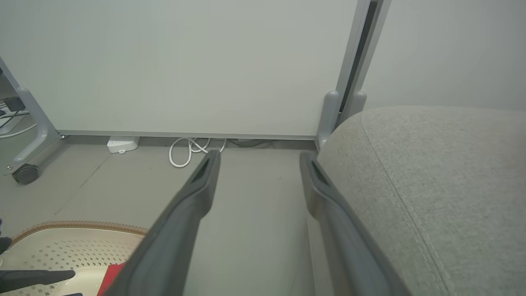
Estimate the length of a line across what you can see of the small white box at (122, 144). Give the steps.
True span ~ 10.2 cm
Opposite edges: (107, 144), (137, 145)
Apparent span = sqrt((137 - 107)**2 + (145 - 144)**2) = 30 px
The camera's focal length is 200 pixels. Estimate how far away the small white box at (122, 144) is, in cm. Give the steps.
Depth = focal length * true span / apparent span = 200 * 10.2 / 30 = 68.0 cm
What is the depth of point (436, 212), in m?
0.159
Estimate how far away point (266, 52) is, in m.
0.513
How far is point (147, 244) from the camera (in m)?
0.059
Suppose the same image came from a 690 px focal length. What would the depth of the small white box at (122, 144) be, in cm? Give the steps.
Depth = focal length * true span / apparent span = 690 * 10.2 / 30 = 234.6 cm
